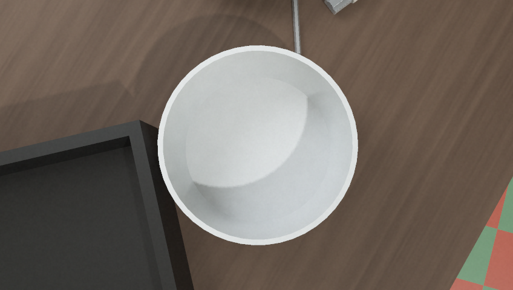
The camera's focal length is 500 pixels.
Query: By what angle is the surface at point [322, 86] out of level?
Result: 85 deg.
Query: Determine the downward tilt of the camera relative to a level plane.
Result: 86 deg.
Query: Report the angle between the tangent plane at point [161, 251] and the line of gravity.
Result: 90 deg.
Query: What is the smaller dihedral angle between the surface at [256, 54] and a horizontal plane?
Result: 88 deg.
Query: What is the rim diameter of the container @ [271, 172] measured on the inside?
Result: 109 mm.
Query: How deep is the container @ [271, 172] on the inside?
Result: 49 mm.
